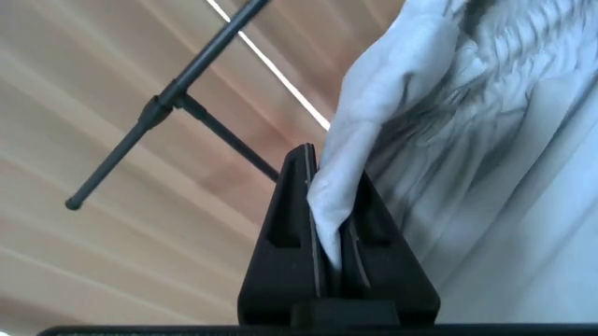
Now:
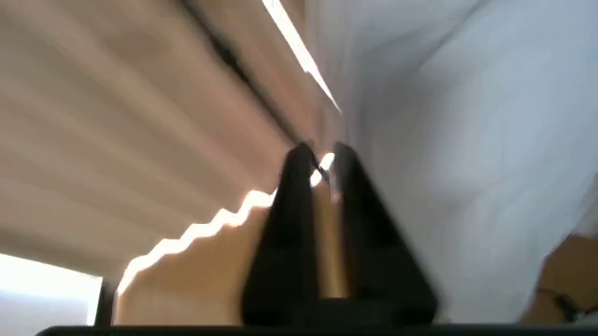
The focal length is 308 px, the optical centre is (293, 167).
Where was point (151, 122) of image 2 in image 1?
[238, 238]
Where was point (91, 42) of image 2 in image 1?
[194, 185]
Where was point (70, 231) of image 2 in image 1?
out of view
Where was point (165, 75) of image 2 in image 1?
[249, 200]
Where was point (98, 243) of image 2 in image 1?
out of view
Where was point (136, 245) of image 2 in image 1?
out of view
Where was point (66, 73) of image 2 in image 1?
[176, 208]
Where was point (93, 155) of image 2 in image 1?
[193, 269]
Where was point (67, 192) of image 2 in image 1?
[171, 302]
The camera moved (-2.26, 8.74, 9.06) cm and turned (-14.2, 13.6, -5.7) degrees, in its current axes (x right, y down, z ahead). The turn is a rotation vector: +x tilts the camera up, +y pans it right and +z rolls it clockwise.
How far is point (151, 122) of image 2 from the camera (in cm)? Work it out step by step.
Match in image 1: (238, 238)
Lens distortion: small
With the camera's turn undone = (238, 238) rotated by (14.2, -13.6, 5.7) degrees = (156, 153)
Disparity in y = 153 - 122 = 31 px
Pixels from centre = 153 - 167 = -14 px
Depth = (focal length × move down - pixels from centre × move ahead) / disparity = (308 × 8.74 - (-14) × 9.06) / 31 = (2691.92 - (-126.84)) / 31 = 2818.76 / 31 = 90.9 cm
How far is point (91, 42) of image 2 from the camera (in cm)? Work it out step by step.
Match in image 1: (194, 185)
Lens distortion: small
With the camera's turn undone = (194, 185) rotated by (14.2, -13.6, 5.7) degrees = (104, 90)
Disparity in y = 90 - 42 = 48 px
Pixels from centre = 90 - 167 = -77 px
Depth = (focal length × move down - pixels from centre × move ahead) / disparity = (308 × 8.74 - (-77) × 9.06) / 48 = (2691.92 - (-697.62)) / 48 = 3389.54 / 48 = 70.6 cm
